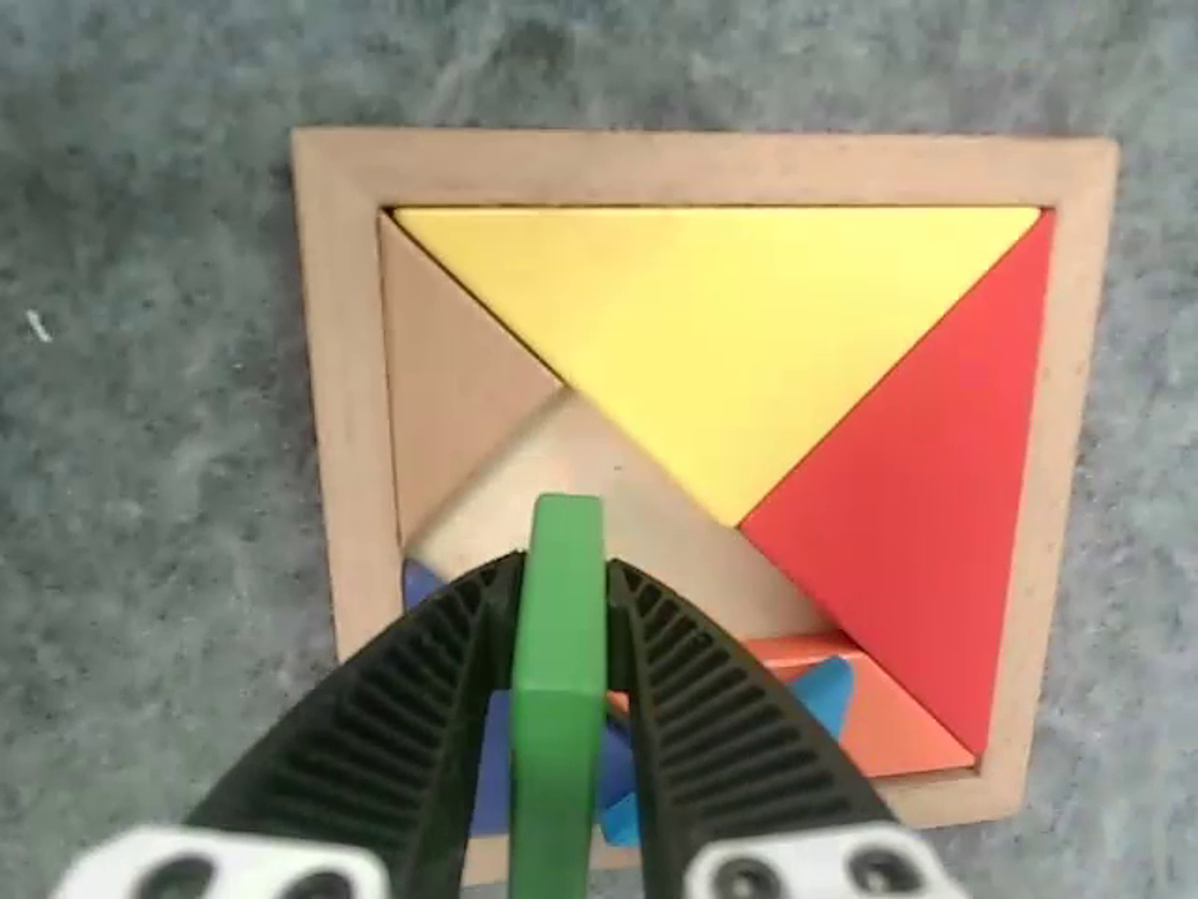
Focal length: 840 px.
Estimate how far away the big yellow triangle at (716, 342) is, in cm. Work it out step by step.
Actual span ≈ 4.6 cm
Opposite edges: (716, 208), (716, 515)
Span in pixels = 515 - 208 = 307 px
Depth = focal length × actual span / span in pixels = 840 × 4.6 / 307 = 12.6 cm
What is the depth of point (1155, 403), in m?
0.152
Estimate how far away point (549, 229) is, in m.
0.118
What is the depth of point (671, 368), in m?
0.125
